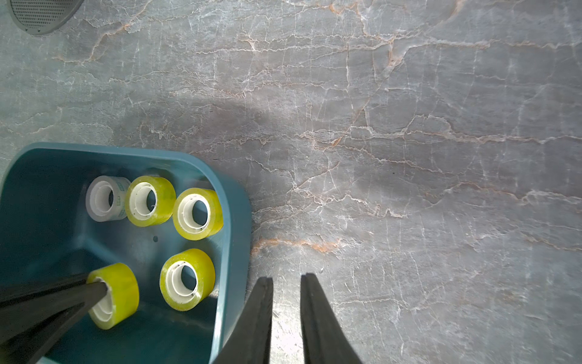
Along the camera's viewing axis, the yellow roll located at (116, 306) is 17.5 centimetres out.
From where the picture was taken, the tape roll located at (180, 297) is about 19.5 centimetres away.
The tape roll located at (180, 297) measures 5.3 centimetres across.
